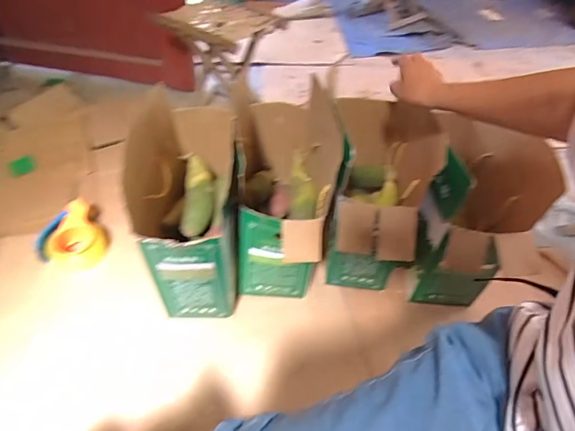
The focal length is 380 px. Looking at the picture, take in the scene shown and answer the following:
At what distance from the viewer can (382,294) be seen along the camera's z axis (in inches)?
33.08

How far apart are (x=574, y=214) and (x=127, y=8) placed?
1.51 meters

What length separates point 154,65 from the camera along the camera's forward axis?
132.1 centimetres

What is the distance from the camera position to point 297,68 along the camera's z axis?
1533 millimetres

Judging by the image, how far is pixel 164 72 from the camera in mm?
1301

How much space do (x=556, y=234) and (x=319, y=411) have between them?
0.97 metres

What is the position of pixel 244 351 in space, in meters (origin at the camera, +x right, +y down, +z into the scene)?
(-0.087, 0.280, 0.783)

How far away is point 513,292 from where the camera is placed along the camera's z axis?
0.82 metres

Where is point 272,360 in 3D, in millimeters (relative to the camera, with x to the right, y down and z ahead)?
(-29, 293, 771)

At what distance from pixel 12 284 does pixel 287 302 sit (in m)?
0.58

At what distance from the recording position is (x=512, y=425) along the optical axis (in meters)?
0.32

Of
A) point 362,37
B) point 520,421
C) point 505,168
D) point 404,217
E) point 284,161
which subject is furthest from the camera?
point 362,37

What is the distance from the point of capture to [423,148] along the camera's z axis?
0.73 meters

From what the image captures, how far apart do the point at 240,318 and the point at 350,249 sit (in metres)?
0.30

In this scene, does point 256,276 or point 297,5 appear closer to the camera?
point 256,276

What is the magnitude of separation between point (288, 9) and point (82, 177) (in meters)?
1.34

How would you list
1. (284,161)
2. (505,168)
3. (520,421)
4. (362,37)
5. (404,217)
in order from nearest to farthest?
(520,421) < (404,217) < (505,168) < (284,161) < (362,37)

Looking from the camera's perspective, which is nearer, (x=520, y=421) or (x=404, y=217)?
(x=520, y=421)

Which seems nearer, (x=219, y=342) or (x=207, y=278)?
(x=207, y=278)

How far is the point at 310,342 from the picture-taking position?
0.79 metres

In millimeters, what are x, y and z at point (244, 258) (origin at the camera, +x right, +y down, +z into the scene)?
(-81, 83, 728)

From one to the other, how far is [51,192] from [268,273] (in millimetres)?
697

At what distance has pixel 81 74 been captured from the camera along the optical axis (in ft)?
4.53
